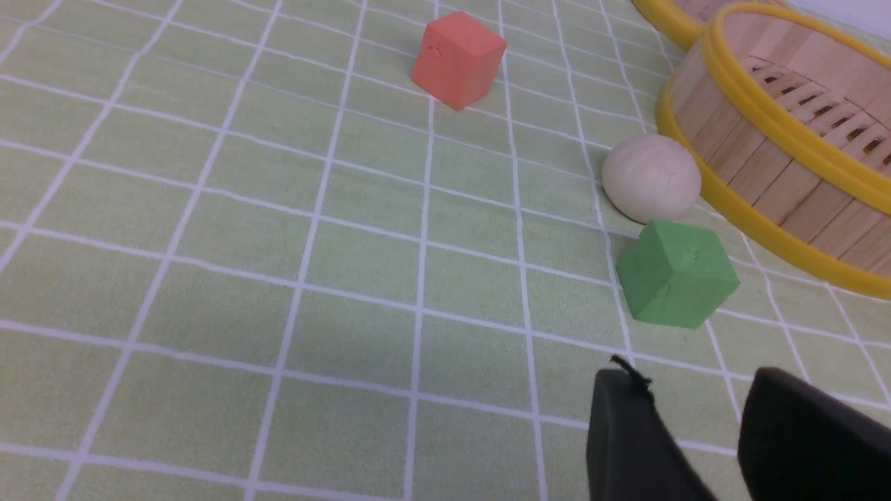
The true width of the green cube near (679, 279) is 5.5 cm.
